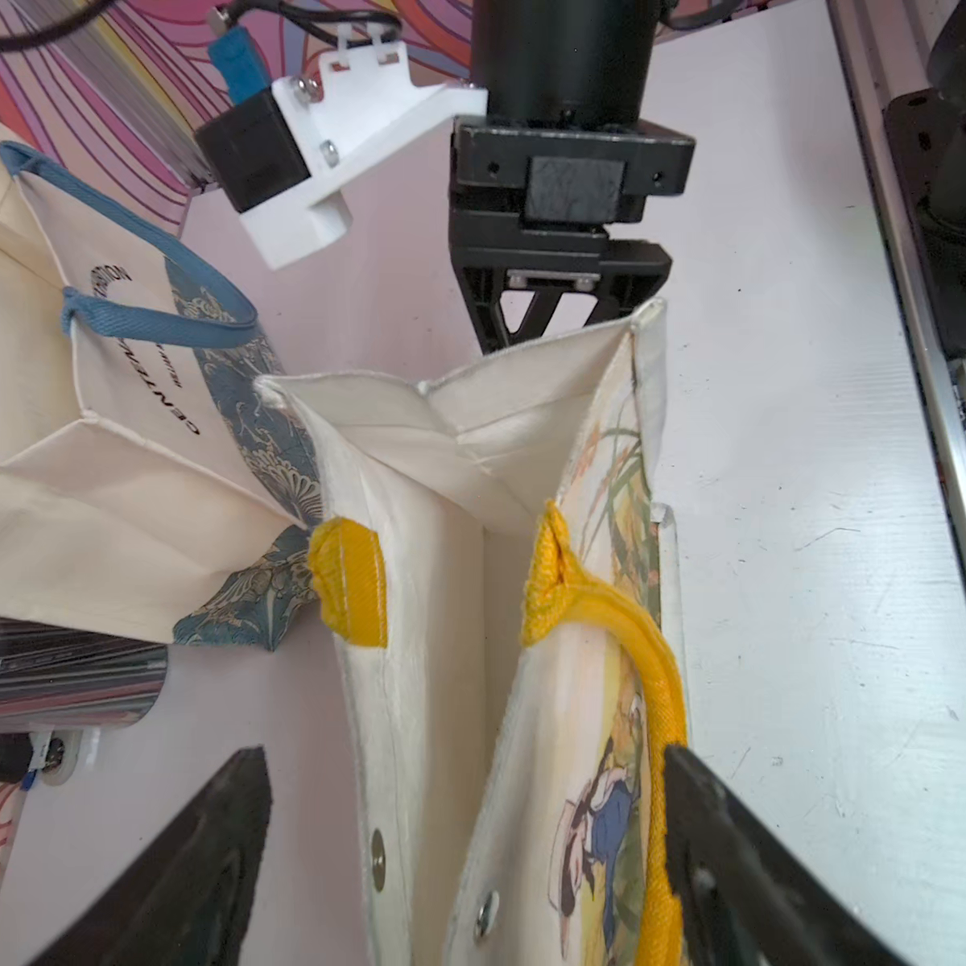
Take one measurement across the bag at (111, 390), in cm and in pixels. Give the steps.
Real size ≈ 27.8 cm
Opposite edges: (86, 628), (131, 213)
Apparent size = √((131 − 86)² + (628 − 213)²) = 417 px
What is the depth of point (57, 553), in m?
0.27
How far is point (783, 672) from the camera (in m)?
0.31
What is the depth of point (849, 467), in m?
0.34
